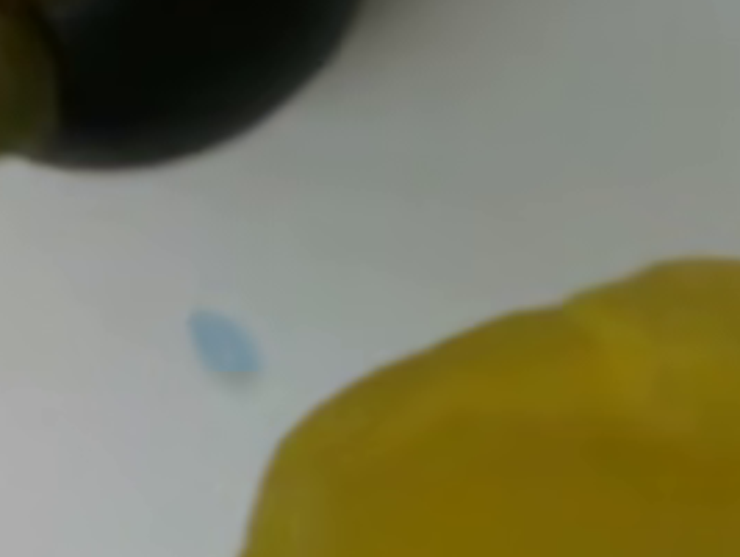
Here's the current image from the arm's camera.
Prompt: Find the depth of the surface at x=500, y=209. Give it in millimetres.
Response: 234 millimetres.

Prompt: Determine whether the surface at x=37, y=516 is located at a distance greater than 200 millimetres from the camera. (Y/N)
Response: Y.

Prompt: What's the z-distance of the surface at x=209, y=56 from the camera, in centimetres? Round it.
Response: 18 centimetres.

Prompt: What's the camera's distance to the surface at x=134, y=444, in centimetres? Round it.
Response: 25 centimetres.

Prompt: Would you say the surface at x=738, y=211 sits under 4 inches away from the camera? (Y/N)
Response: N.

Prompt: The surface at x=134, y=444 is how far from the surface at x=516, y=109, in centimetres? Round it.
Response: 8 centimetres.

